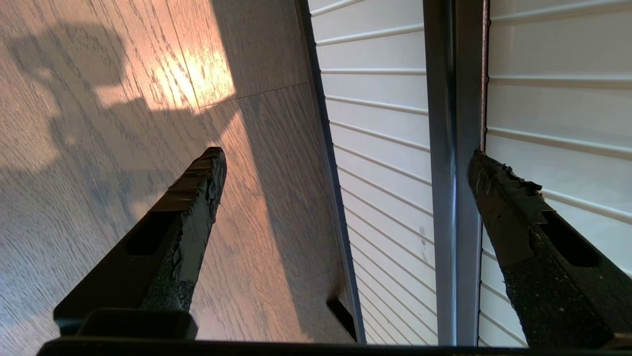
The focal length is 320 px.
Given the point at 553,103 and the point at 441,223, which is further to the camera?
the point at 441,223

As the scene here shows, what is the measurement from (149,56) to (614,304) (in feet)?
1.168

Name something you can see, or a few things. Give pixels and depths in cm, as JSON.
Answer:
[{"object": "bar handle", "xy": [451, 173], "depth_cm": 14.2}]

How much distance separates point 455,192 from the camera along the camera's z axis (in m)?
0.144

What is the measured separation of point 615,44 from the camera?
0.086 meters

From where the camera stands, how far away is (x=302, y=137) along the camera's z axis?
0.400 meters

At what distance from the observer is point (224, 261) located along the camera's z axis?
39.7 centimetres

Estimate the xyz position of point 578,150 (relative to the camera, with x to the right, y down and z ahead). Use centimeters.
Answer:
(8.5, -1.0, 10.2)

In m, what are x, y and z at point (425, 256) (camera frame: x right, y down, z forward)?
(0.072, 0.050, 0.209)

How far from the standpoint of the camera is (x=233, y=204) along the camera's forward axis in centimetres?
38.2

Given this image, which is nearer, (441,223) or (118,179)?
(441,223)

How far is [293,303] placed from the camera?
466 mm

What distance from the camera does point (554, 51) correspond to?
9.9 centimetres

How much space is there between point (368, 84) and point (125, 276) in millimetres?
172

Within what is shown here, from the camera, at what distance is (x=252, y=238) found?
40.6 centimetres

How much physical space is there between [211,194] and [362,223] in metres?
0.190

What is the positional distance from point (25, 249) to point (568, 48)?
423 mm

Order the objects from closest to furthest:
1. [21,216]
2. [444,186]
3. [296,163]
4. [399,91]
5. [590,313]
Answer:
[590,313], [444,186], [399,91], [21,216], [296,163]
